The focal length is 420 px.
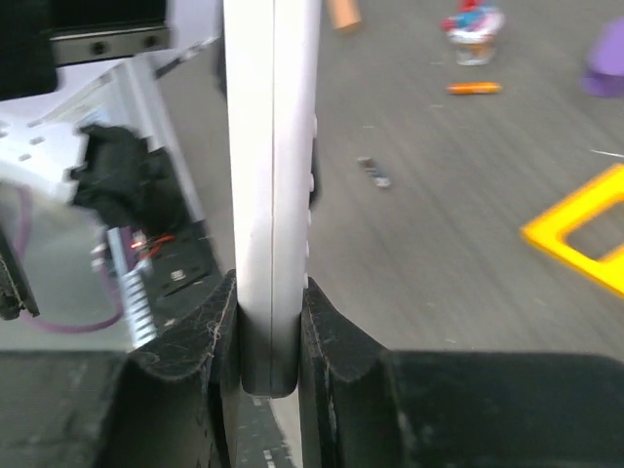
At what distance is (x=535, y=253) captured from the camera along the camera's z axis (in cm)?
37.5

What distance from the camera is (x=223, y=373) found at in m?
0.092

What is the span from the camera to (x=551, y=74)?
0.426m

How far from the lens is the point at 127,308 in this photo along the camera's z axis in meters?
0.482

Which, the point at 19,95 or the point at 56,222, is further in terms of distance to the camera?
the point at 56,222

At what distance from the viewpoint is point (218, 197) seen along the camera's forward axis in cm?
50.1

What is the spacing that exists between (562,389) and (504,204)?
0.396 metres

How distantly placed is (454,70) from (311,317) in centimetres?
43.4

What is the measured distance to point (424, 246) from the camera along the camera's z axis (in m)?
0.405

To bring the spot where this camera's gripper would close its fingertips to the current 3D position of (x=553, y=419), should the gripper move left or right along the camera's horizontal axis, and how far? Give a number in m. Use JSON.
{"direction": "right", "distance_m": 0.033}

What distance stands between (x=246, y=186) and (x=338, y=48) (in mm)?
489

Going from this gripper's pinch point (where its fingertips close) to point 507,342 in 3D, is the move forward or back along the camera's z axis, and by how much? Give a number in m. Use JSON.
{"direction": "forward", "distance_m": 0.209}

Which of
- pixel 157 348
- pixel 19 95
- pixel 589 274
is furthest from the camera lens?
pixel 589 274

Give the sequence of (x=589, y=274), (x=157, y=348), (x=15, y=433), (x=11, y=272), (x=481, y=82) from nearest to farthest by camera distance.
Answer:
1. (x=15, y=433)
2. (x=157, y=348)
3. (x=11, y=272)
4. (x=589, y=274)
5. (x=481, y=82)

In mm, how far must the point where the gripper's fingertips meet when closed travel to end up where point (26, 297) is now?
75

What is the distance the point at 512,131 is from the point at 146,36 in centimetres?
36.6

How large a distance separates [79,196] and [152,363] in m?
0.360

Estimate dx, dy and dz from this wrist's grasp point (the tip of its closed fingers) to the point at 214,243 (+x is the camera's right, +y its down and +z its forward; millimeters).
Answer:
(-98, -7, 332)

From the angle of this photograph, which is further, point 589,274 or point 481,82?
point 481,82

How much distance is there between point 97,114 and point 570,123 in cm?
61.8

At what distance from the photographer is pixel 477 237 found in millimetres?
394

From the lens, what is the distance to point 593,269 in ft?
1.129

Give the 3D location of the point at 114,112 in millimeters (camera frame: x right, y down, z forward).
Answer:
(-299, -184, 615)

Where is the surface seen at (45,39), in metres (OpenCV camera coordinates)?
(-0.086, -0.063, 0.128)

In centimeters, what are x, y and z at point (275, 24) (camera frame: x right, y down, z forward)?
(-0.7, -3.7, 7.4)

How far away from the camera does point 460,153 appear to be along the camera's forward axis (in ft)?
1.399
